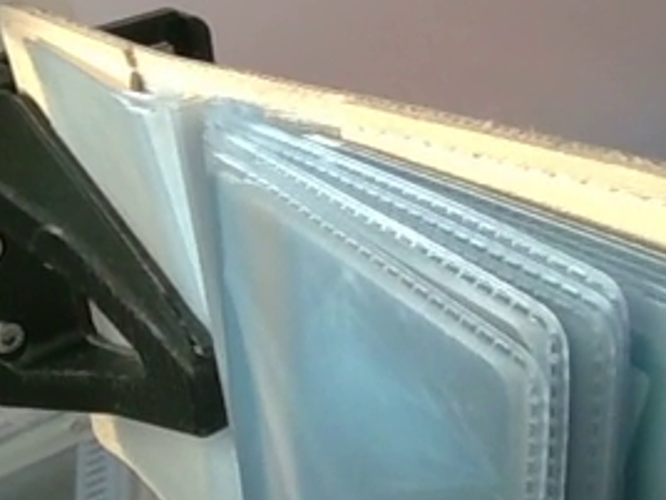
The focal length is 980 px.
Compute the depth of the spot at pixel (167,58) in camera coordinates. about 5.4 in
Please determine whether the spot at pixel (349,123) is closer to the camera than the spot at pixel (582,404). True or false? false
Which has the larger depth value, the spot at pixel (535,118) or the spot at pixel (622,356)? the spot at pixel (535,118)
